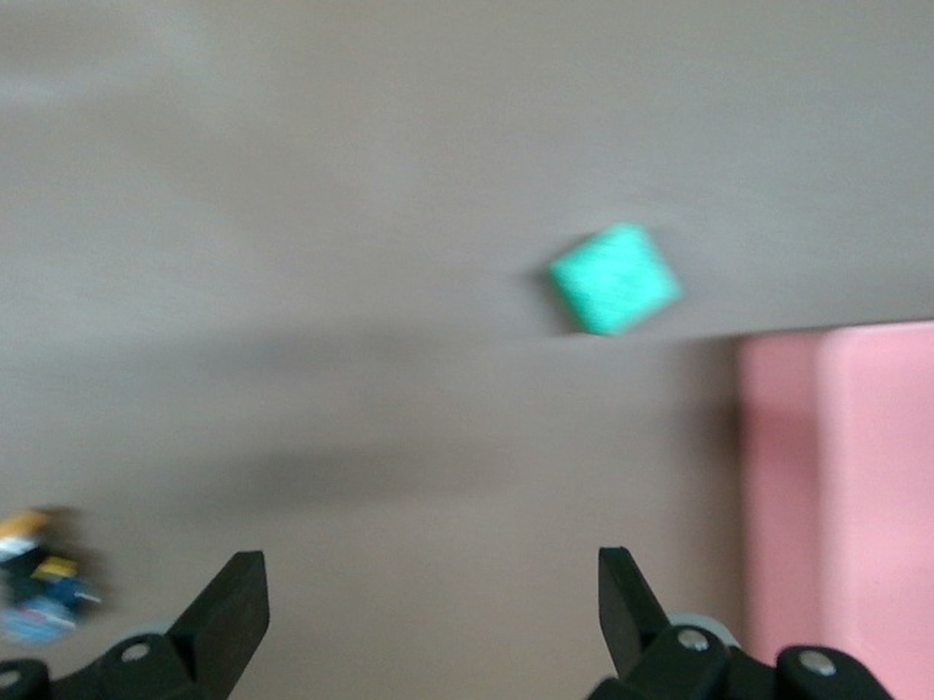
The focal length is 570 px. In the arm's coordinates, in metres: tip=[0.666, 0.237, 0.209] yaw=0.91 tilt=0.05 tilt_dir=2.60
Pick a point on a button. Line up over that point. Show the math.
Button: at (38, 585)
Going straight down, the gripper lands at: (452, 423)
Offset right in the image ≈ -0.267 m
Offset up in the image ≈ -0.100 m
Image right, in the arm's axes = (cos(yaw), sin(yaw)) = (cos(0.91), sin(0.91)) = (0.614, 0.790)
Image up, in the arm's axes = (-sin(yaw), cos(yaw)) = (-0.790, 0.614)
Move = offset right · image right + offset up · image up = -0.267 · (0.614, 0.790) + (-0.100) · (-0.790, 0.614) = (-0.085, -0.272) m
New position = tip + move = (0.666, 0.237) + (-0.085, -0.272) = (0.581, -0.035) m
Distance to move = √((-0.085)² + (-0.272)²) = 0.285 m
Lined up before moving (within 0.02 m)? 0.285 ≥ 0.02, so no
